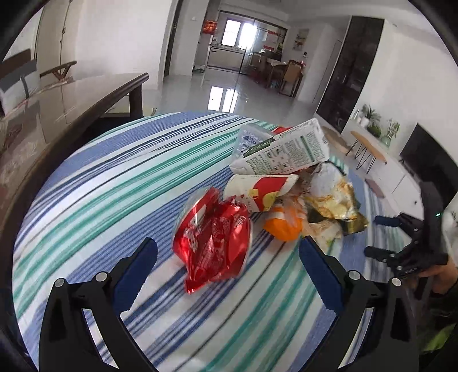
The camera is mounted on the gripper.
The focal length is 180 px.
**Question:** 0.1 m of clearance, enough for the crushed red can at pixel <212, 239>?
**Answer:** Yes

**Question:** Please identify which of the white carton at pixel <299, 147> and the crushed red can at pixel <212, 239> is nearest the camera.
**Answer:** The crushed red can

